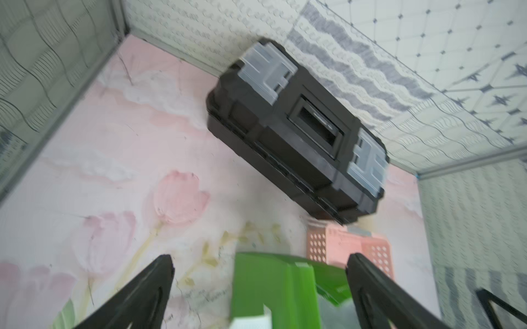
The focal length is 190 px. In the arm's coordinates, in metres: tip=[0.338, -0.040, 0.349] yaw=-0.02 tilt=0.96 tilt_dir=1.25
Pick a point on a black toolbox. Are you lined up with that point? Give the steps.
Black toolbox: pixel (277, 117)
Where the gripper would land if lowered straight down: (196, 254)
Error right in the picture ≈ 0.099 m
Error up in the picture ≈ 0.219 m
Picture right, in the arm's axes = (cos(yaw), sin(yaw)) = (cos(-0.02), sin(-0.02)) = (1.000, -0.020)
Picture up, in the arm's axes = (-sin(yaw), cos(yaw)) = (0.020, 1.000)
Move = error right · picture right + error up · picture up = 0.099 · (1.000, -0.020) + 0.219 · (0.020, 1.000) = (0.103, 0.217) m
Goal = tip + move = (0.338, -0.040) + (0.103, 0.217) = (0.441, 0.177) m
Distance to move = √(0.103² + 0.217²) = 0.240 m
Lined up (within 0.02 m)? 0.240 ≥ 0.02, so no
